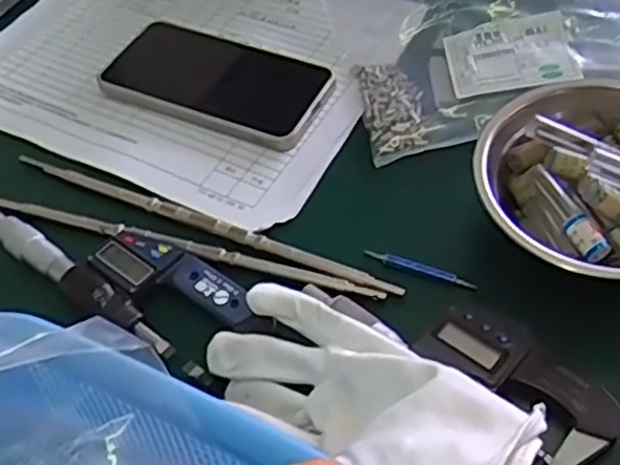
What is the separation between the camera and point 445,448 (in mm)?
261

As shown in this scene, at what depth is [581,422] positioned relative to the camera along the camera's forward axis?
1.013ft

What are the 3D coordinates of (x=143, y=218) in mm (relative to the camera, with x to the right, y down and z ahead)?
(-96, -8, 421)

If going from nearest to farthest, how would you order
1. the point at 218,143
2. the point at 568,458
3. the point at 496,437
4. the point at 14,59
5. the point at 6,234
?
the point at 496,437, the point at 568,458, the point at 6,234, the point at 218,143, the point at 14,59

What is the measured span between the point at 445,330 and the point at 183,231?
161 millimetres

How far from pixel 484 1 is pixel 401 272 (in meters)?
0.20

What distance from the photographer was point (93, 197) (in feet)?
1.45

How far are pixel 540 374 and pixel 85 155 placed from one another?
0.31 metres

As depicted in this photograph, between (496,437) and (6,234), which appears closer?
(496,437)

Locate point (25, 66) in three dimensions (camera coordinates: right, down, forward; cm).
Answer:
(-20.8, -12.2, 53.0)

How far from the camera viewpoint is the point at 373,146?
438 millimetres

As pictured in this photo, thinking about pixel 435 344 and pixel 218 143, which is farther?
pixel 218 143

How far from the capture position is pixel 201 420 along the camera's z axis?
271 millimetres

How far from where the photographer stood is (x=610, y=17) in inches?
17.33

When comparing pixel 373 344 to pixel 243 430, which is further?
pixel 373 344

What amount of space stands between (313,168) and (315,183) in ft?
0.04

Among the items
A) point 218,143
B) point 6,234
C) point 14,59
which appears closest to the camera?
point 6,234

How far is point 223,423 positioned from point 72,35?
1.261 ft

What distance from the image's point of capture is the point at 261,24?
52.8 centimetres

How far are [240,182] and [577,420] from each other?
230 mm

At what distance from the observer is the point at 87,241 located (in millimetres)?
412

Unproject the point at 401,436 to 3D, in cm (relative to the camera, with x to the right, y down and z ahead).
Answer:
(3.4, 7.5, 27.0)

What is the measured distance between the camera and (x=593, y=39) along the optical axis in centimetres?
44.7
